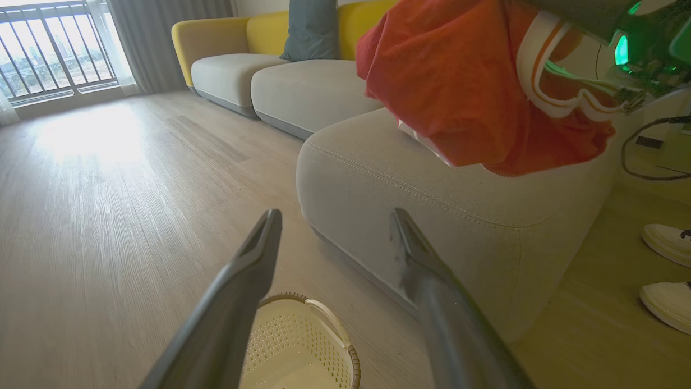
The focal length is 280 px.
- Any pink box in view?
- No.
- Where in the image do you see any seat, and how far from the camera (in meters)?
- (434,197), 0.42 m
